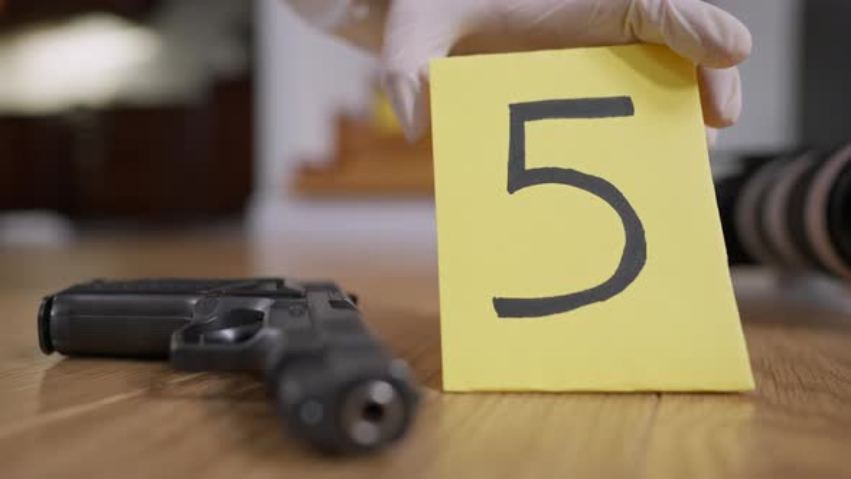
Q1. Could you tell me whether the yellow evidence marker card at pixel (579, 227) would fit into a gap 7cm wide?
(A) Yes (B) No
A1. (B)

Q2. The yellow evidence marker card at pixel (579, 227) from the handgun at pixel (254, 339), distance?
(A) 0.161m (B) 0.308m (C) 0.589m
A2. (A)

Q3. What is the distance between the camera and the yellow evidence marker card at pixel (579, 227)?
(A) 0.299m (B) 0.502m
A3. (B)

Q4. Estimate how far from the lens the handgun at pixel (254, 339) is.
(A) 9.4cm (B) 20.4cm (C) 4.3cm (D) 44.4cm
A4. (D)

